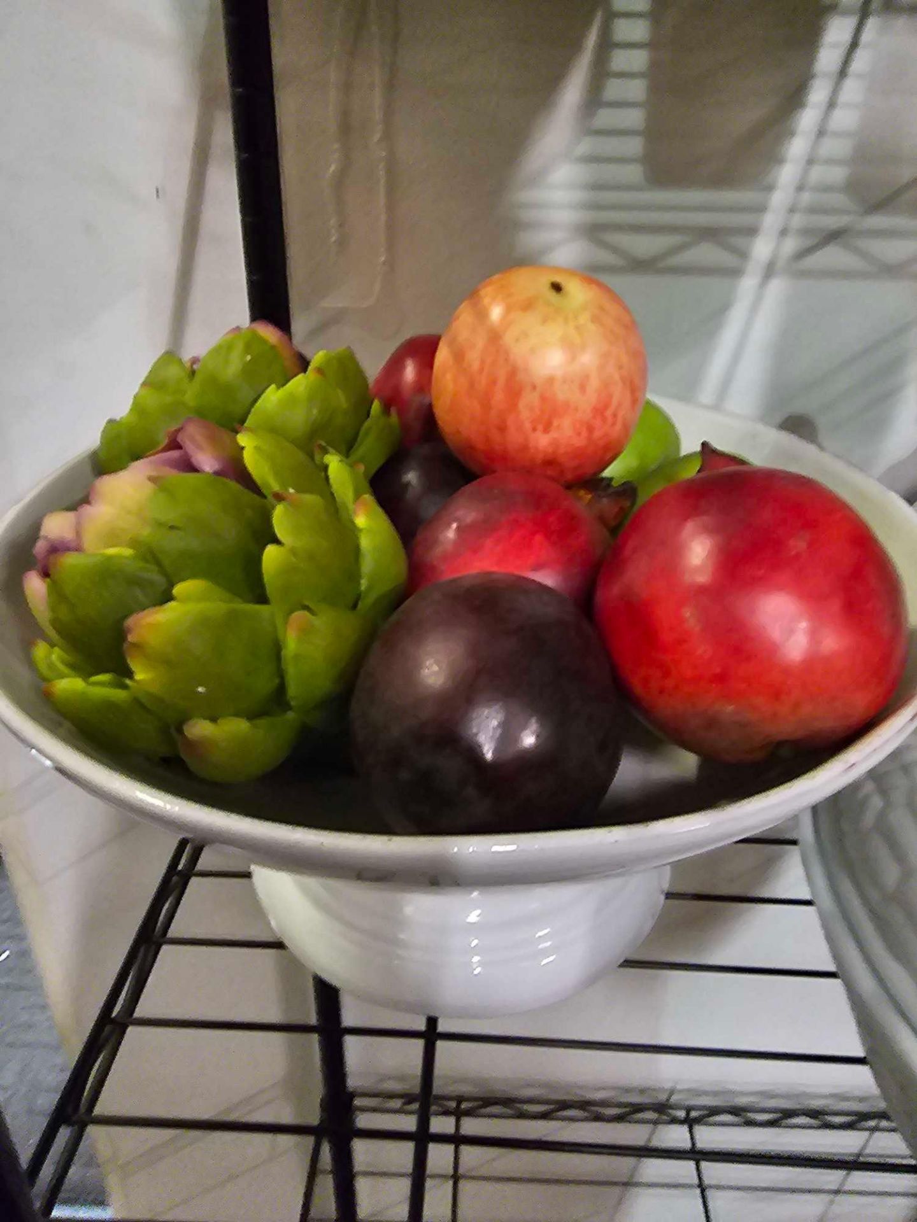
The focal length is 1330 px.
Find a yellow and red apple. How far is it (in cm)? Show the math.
Position in the image: (539, 374)
Edge pixels: (456, 452), (620, 298)
Size in pixels = √((620 - 456)² + (452 - 298)²) = 225 px
True size ≈ 7.0 cm
Distance from the camera = focal length · true size / size in pixels = 1330 · 7.0 / 225 = 41.4 cm
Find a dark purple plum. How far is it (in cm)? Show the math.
Position in the image: (486, 710)
Edge pixels: (353, 751), (611, 671)
Size in pixels = √((611 - 353)² + (751 - 671)²) = 270 px
True size ≈ 6.8 cm
Distance from the camera = focal length · true size / size in pixels = 1330 · 6.8 / 270 = 33.5 cm
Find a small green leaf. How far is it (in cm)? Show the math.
Position in the image: (204, 659)
Edge pixels: (125, 652), (279, 666)
Size in pixels = √((279 - 125)² + (666 - 652)²) = 155 px
True size ≈ 4.1 cm
Distance from the camera = focal length · true size / size in pixels = 1330 · 4.1 / 155 = 35.2 cm
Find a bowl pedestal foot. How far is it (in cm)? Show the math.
Position in the image: (461, 936)
Edge pixels: (277, 932), (644, 936)
Size in pixels = √((644 - 277)² + (936 - 932)²) = 367 px
True size ≈ 12.0 cm
Distance from the camera = focal length · true size / size in pixels = 1330 · 12.0 / 367 = 43.5 cm
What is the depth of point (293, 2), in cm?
49.3
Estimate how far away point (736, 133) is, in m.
0.511
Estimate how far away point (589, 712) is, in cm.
34.4
